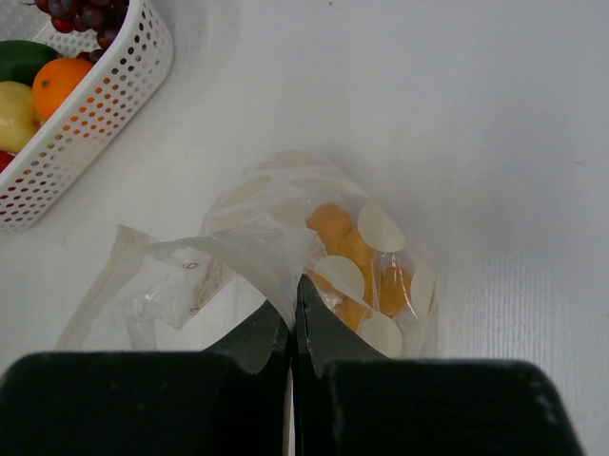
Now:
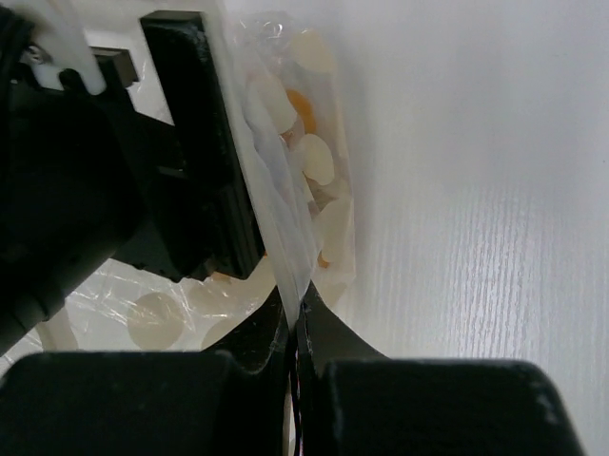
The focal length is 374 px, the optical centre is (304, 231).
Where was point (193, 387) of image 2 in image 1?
on the gripper
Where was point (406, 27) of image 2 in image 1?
[448, 205]
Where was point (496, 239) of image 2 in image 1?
hidden
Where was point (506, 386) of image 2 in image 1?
on the gripper
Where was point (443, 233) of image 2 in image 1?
hidden
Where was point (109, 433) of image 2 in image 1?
on the gripper
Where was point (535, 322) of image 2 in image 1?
hidden
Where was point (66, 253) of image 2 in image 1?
moved
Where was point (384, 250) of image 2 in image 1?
hidden
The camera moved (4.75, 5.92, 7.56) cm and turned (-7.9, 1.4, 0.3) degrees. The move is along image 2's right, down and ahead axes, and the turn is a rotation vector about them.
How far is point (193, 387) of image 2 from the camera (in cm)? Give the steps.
In image 1: it moves with the camera, so can't triangulate
Estimated depth: about 3.2 cm
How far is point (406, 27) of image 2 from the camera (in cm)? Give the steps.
In image 1: (448, 205)
Lens distortion: small
Without the rotation = (448, 205) rotated by (7.9, -1.4, -0.3) degrees = (440, 152)
Shift in y = 152 - 27 = 125 px
Pixels from centre = 152 - 231 = -79 px
Depth = (focal length * move down - pixels from centre * move ahead) / shift = (374 * 5.92 - (-79) * 7.56) / 125 = (2214.08 - (-597.24)) / 125 = 2811.32 / 125 = 22.5 cm
